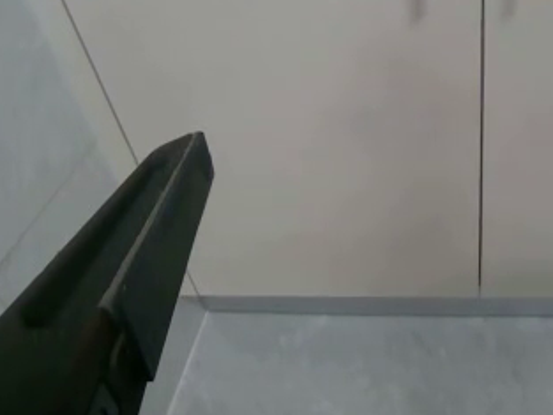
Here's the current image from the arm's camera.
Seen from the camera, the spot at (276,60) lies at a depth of 57.7 cm.
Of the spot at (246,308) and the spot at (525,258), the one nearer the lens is the spot at (525,258).
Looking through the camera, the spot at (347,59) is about 55.8 cm away.
